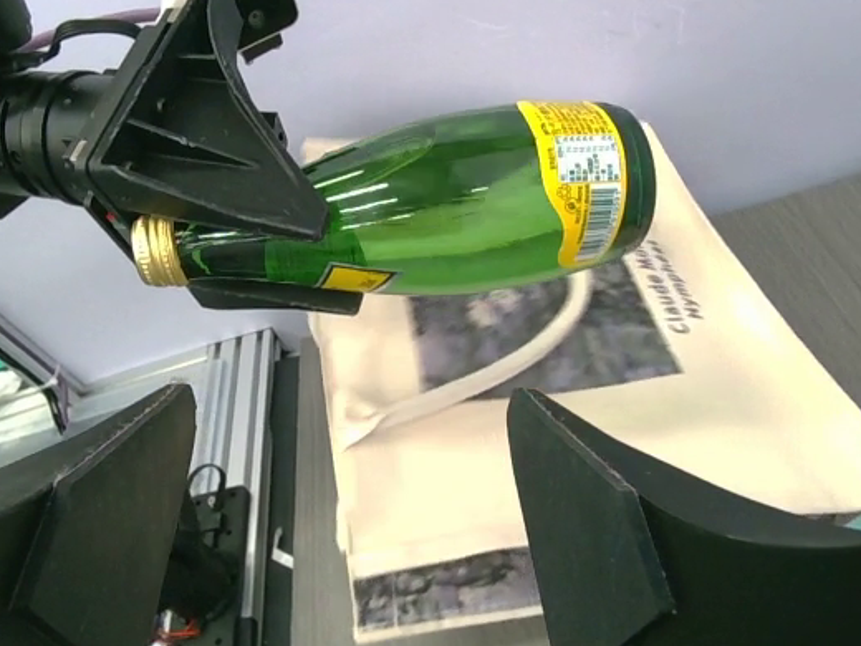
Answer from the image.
Q1. The bottle at (527, 192), left or right of the fingertips, and how much? (in cm) Just the number. Use signs: + is right.
A1. 5.9

Q2. Give the along-axis distance from the fingertip plane to the bottle at (527, 192). (in cm) Just the number.
A2. 9.3

